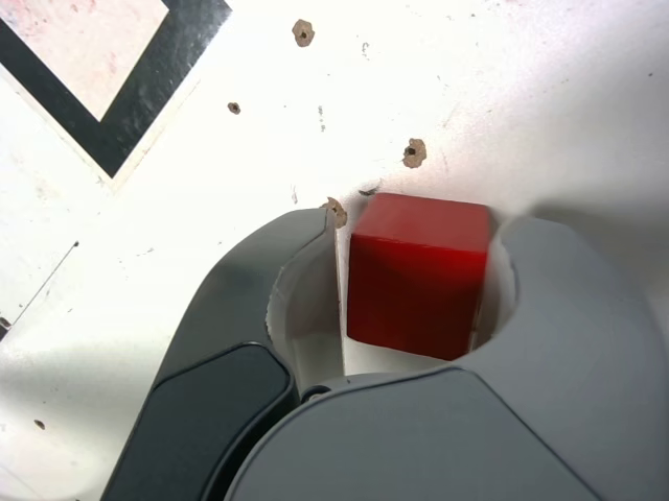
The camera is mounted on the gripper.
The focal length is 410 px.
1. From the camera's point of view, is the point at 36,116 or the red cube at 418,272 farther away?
the point at 36,116
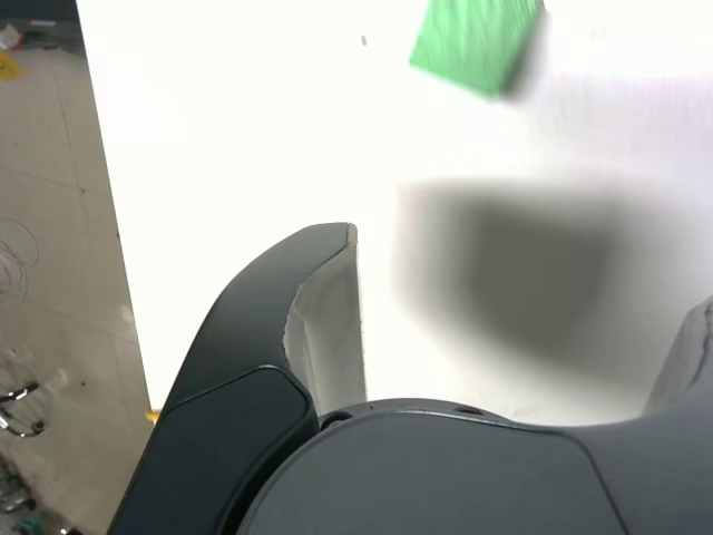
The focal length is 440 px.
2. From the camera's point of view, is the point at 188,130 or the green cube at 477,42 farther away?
the point at 188,130
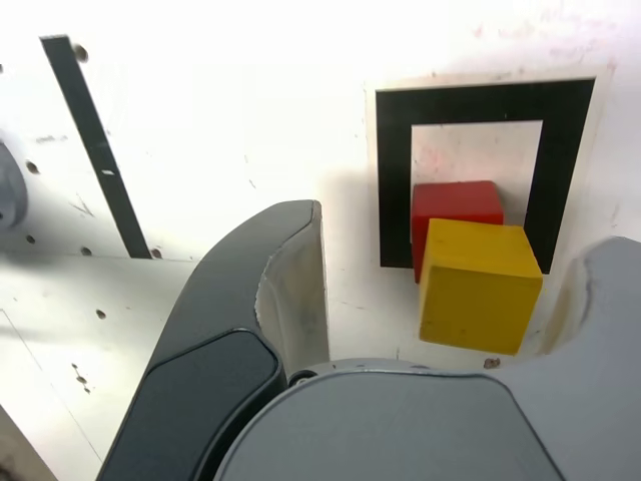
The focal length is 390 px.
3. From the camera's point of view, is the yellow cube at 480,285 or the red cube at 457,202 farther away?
the red cube
